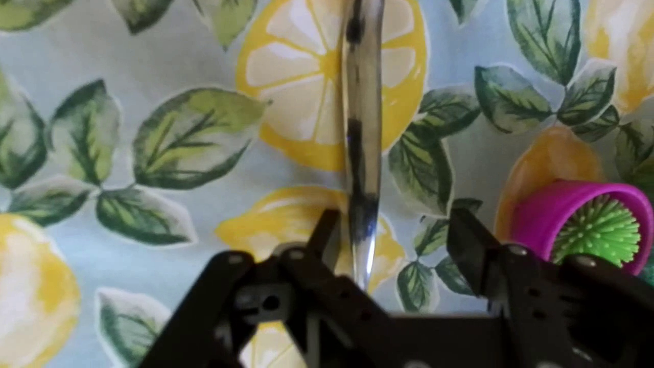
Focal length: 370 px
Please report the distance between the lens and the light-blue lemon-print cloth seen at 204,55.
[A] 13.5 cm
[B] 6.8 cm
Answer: A
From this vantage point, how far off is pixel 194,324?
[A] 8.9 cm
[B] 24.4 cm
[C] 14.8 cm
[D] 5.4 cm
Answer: A
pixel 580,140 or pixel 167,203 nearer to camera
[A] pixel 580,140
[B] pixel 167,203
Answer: B
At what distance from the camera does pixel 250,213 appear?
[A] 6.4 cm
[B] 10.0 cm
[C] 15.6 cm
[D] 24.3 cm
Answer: C
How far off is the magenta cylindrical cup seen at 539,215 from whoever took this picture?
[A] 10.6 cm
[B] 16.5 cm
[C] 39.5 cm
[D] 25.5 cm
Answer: B
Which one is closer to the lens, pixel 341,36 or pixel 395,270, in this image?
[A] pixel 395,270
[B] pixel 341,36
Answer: B
